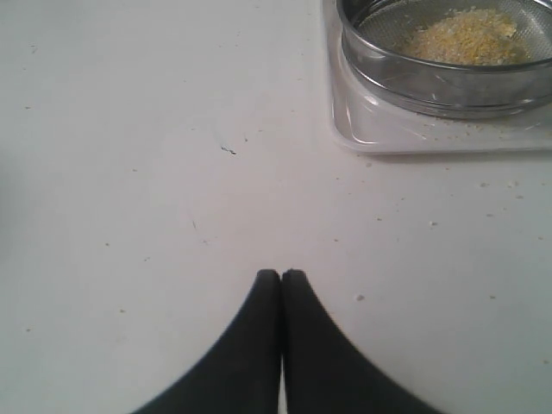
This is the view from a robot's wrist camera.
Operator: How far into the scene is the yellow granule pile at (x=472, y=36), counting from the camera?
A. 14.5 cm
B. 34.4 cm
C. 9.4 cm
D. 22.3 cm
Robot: B
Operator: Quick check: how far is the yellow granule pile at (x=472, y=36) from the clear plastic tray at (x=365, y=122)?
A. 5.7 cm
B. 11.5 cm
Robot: B
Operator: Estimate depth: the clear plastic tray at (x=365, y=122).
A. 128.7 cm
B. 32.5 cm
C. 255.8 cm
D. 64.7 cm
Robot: B
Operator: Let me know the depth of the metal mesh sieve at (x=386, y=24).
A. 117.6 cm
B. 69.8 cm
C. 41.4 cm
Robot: C
